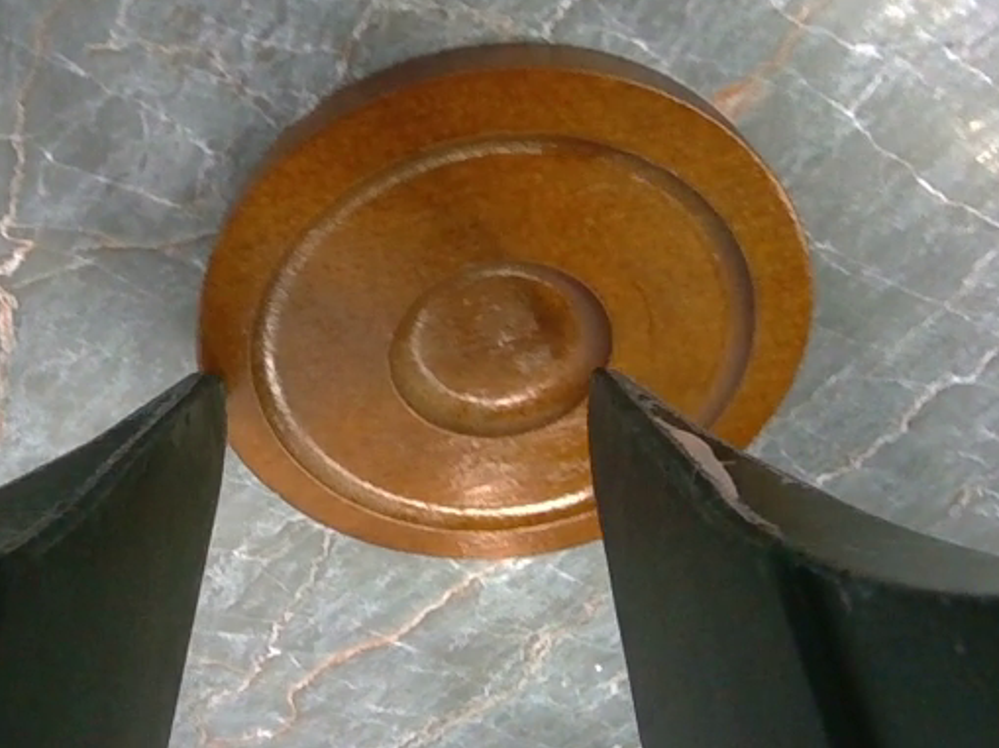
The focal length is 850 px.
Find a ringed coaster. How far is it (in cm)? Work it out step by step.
Position in the image: (513, 222)
Edges: (242, 456), (742, 142)
Size in pixels = √((742 − 242)² + (456 − 142)²) = 590 px
Real size ≈ 10.6 cm
Distance = focal length × real size ÷ size in pixels = 850 × 10.6 ÷ 590 = 15.3 cm
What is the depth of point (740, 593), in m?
0.079
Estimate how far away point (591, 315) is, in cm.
15.2
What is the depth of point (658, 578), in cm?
10.6
